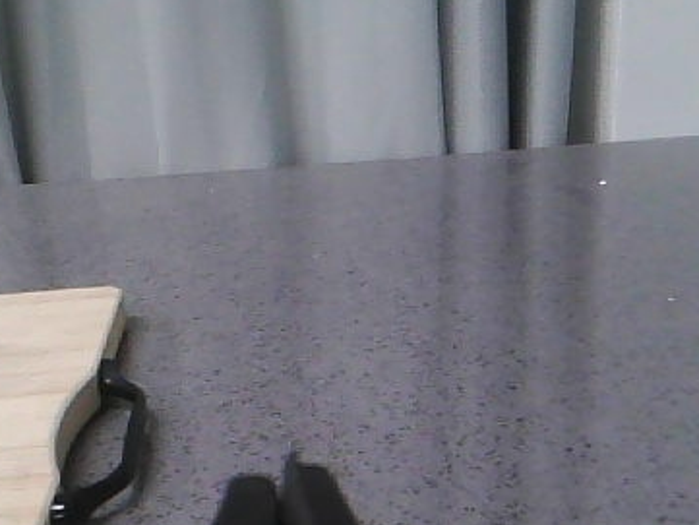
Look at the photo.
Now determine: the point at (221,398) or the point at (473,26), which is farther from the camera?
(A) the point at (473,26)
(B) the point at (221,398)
A
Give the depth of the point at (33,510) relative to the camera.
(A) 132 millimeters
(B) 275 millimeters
B
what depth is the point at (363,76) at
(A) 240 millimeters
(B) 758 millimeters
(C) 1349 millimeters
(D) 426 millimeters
B
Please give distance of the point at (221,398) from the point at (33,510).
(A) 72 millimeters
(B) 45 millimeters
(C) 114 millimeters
C
